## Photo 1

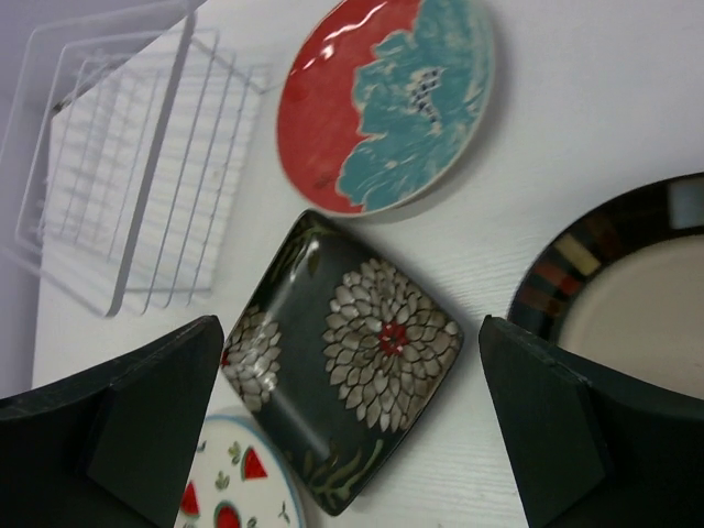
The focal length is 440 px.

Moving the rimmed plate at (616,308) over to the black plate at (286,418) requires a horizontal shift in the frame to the left.
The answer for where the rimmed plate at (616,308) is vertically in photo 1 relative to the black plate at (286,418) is up.
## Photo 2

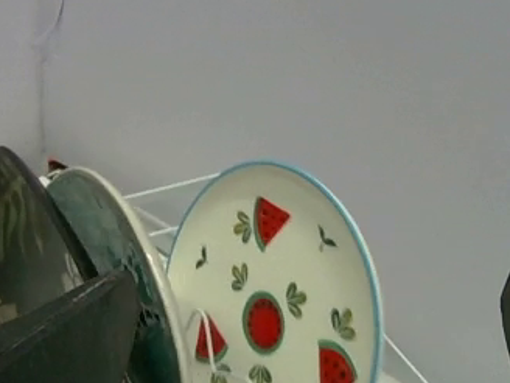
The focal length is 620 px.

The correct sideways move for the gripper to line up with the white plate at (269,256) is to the left.
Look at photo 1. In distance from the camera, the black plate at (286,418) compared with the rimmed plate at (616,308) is farther.
